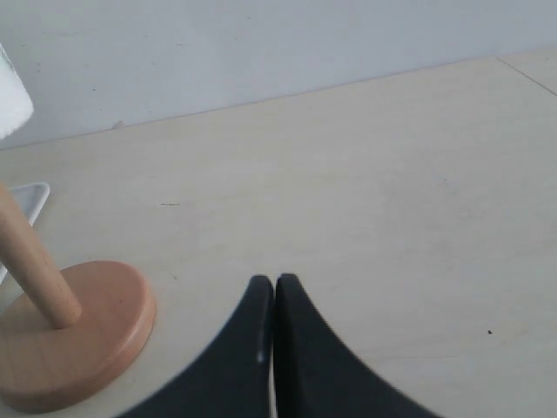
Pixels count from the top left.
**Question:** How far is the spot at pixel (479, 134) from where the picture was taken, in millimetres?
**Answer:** Roughly 481 millimetres.

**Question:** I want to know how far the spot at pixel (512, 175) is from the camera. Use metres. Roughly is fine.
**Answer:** Depth: 0.41 metres.

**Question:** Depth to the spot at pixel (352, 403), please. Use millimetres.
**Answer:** I'd estimate 62 millimetres.

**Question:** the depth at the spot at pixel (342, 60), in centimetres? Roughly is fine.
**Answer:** About 64 centimetres from the camera.

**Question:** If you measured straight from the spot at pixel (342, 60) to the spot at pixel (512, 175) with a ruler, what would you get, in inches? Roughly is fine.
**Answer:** Estimated: 12 inches.

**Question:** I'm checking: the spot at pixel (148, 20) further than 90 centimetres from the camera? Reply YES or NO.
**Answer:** NO

